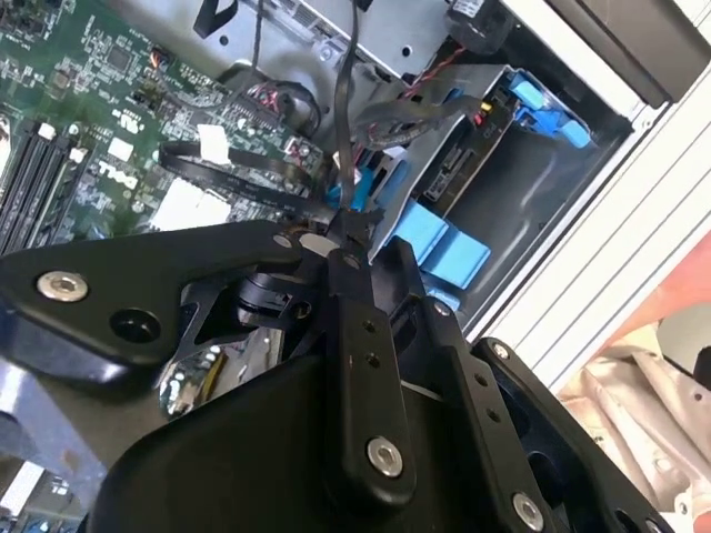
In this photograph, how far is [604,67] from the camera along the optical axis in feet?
0.613

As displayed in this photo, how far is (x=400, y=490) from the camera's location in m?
0.061

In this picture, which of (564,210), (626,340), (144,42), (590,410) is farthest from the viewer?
(626,340)

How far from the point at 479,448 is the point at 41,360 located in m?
0.069

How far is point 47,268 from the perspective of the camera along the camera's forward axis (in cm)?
6.8

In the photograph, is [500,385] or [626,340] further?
[626,340]

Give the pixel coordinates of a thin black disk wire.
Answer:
(343, 112)

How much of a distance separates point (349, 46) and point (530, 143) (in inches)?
5.01

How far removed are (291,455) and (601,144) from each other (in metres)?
0.218

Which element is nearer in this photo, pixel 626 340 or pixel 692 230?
pixel 692 230

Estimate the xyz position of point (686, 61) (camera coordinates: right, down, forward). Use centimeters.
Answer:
(14.6, -9.0, 19.2)

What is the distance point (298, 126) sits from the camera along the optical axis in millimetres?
320

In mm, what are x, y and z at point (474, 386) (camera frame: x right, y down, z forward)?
(24, 25, 89)

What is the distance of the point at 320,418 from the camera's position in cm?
7.5

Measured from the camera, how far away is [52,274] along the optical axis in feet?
0.220

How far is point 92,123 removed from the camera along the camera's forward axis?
29.1cm

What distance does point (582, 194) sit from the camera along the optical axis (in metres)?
0.214

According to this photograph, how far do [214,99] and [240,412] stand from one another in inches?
10.96
